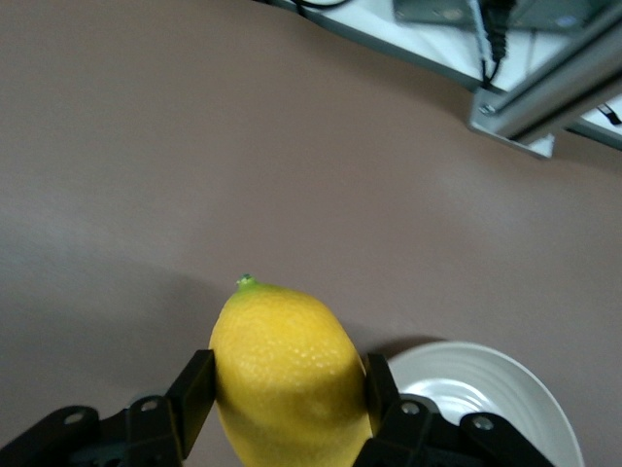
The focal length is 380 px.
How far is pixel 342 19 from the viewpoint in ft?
1.07

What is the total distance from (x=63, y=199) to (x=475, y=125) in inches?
13.13

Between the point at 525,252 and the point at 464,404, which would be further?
the point at 525,252

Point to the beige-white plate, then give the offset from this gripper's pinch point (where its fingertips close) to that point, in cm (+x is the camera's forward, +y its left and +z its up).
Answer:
(486,404), offset (11.9, -14.1, -6.4)

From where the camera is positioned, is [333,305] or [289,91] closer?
[333,305]

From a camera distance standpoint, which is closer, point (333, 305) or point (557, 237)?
point (333, 305)

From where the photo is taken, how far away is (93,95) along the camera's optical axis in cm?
27.9

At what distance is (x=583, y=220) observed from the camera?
34.1cm

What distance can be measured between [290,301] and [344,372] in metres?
0.04

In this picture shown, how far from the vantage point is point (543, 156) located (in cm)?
34.1

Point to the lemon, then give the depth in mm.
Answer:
[287,375], 130 mm

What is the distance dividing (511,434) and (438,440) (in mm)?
19

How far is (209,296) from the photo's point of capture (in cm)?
26.8

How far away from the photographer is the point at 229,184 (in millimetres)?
286

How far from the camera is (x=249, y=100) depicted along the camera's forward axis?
0.987 feet

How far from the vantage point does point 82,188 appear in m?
0.27

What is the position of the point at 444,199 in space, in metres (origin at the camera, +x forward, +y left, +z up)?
(0.317, -0.110, 0.032)

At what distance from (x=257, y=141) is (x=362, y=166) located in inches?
3.45

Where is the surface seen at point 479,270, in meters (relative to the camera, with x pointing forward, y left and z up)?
(0.311, -0.137, -0.028)
